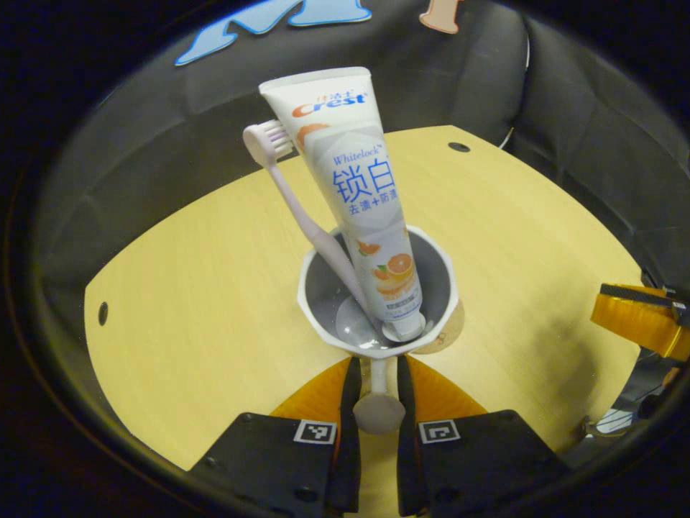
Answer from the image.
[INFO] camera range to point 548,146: 0.46m.
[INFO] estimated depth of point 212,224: 0.42m.
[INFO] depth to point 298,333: 0.27m.
